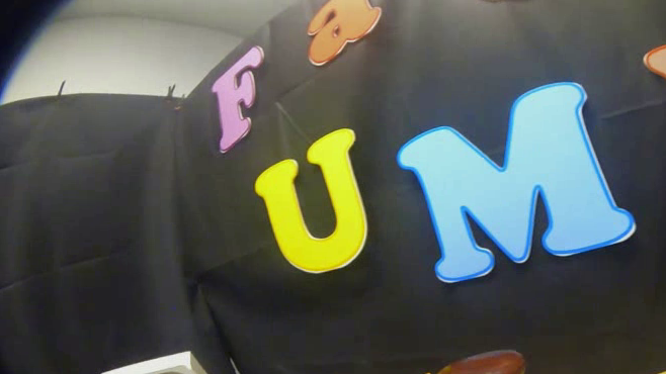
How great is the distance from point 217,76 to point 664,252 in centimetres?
128.2

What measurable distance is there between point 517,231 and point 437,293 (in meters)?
0.19

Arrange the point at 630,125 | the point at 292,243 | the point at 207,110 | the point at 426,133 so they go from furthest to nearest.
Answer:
the point at 207,110 → the point at 292,243 → the point at 426,133 → the point at 630,125

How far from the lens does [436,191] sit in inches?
20.24

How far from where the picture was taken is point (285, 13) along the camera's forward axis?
0.86 meters

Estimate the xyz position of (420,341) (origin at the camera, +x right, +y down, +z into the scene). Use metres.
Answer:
(0.148, 0.329, 0.529)

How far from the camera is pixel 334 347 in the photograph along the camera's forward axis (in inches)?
25.59

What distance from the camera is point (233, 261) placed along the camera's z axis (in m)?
0.84

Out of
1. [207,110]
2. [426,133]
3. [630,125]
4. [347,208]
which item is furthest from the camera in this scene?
[207,110]

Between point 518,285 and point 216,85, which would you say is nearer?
point 518,285

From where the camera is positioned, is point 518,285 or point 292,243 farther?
point 292,243

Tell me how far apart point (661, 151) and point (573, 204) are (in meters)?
0.17

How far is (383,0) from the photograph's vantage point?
0.65 metres

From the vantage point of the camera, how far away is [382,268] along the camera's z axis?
1.907 feet

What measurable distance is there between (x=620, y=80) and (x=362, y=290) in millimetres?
634

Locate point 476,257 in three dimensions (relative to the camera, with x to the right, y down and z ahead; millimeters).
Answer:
(225, 127, 466)

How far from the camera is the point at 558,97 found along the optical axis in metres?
0.39

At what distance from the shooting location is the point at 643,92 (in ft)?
0.98

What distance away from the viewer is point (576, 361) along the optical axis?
34.7cm

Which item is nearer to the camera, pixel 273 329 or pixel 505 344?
pixel 505 344

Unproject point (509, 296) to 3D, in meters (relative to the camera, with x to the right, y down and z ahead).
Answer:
(0.273, 0.198, 0.428)

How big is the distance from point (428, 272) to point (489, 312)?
0.13 m

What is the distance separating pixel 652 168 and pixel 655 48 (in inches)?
9.68
